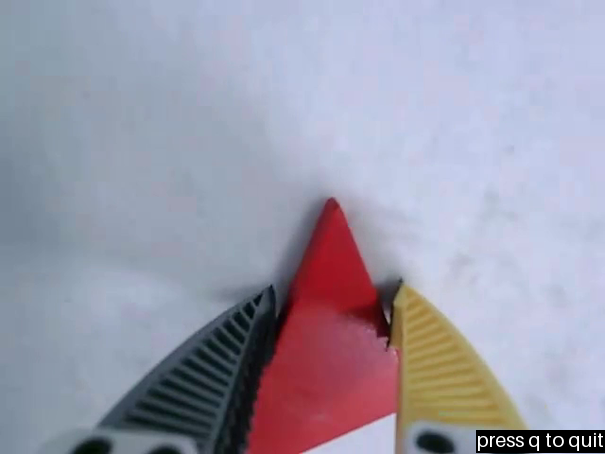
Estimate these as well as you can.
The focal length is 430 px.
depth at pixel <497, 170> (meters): 0.105
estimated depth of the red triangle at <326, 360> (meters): 0.124
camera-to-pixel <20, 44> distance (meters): 0.093
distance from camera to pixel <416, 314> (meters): 0.108
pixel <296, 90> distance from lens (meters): 0.097
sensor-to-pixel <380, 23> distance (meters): 0.092
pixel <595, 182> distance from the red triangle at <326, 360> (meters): 0.084
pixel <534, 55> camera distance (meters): 0.094
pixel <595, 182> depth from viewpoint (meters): 0.106
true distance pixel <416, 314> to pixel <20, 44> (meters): 0.110
